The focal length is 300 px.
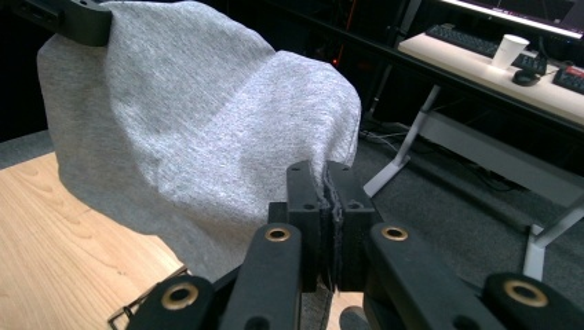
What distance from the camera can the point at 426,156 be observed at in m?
1.832

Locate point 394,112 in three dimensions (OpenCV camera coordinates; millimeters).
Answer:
(673, -344, 1950)

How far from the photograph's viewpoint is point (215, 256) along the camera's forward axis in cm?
16.2

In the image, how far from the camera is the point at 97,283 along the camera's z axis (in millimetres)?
364

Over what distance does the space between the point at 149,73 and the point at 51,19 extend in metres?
0.048

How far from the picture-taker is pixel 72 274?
1.205 feet

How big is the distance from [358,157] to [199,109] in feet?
5.218

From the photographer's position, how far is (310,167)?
0.115 metres

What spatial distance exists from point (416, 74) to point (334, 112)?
876 mm

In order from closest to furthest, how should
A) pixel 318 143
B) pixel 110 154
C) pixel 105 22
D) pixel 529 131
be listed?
pixel 318 143
pixel 105 22
pixel 110 154
pixel 529 131

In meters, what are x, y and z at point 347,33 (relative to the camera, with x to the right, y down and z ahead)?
(0.190, -0.442, 1.004)

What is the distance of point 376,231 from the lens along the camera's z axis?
69 millimetres

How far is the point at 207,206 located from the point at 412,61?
0.913 metres

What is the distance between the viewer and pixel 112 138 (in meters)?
0.182

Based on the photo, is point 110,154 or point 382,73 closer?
point 110,154

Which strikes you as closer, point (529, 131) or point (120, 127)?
point (120, 127)

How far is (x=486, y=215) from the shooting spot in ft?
4.990

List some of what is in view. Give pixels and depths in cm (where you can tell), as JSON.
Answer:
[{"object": "wire rack", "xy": [128, 310]}, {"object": "cloth", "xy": [193, 124], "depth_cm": 17.0}]
